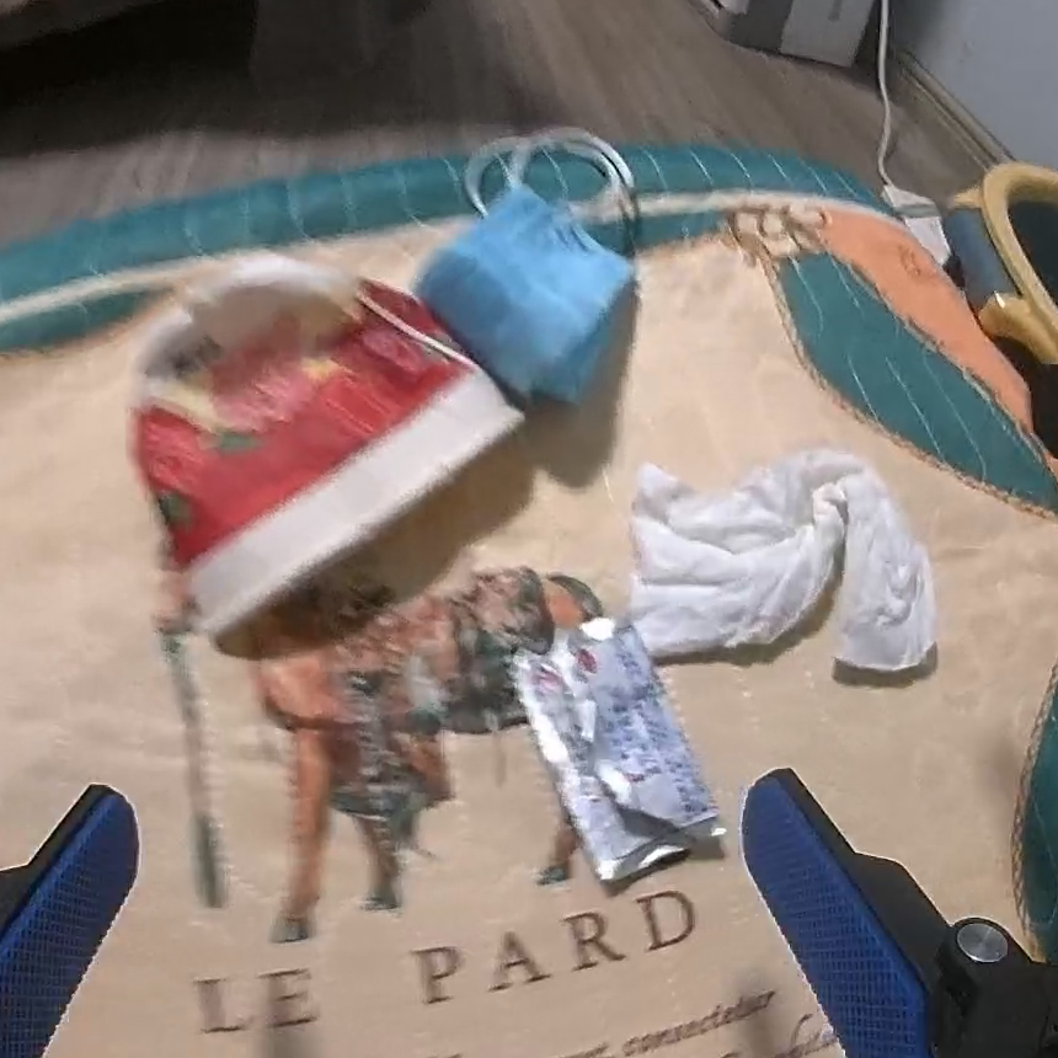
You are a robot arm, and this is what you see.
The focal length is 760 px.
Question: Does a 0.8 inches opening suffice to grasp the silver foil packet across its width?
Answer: No.

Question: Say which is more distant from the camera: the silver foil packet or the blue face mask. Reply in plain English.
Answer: Of the silver foil packet and the blue face mask, the one farther from the camera is the blue face mask.

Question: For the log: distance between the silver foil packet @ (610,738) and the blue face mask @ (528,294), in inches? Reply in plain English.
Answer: The actual distance between the silver foil packet @ (610,738) and the blue face mask @ (528,294) is close to 4.5 inches.

